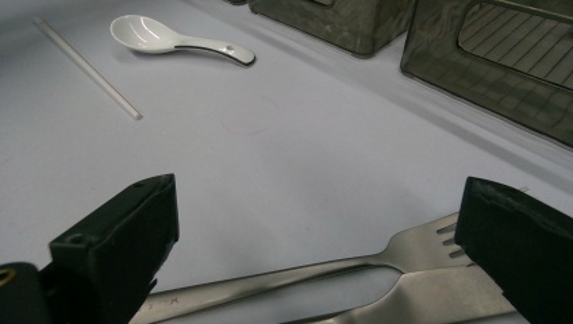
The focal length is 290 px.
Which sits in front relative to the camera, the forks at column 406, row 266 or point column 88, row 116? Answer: That would be the forks at column 406, row 266.
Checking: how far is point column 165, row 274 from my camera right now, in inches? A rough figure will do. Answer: Somewhere near 5 inches.
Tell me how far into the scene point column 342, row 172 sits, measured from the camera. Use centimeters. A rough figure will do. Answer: It's 16 centimeters away.
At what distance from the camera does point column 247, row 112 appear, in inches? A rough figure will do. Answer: Looks like 8 inches.
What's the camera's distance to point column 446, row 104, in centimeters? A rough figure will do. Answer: It's about 19 centimeters away.
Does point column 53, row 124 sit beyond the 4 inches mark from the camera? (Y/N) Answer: Y.
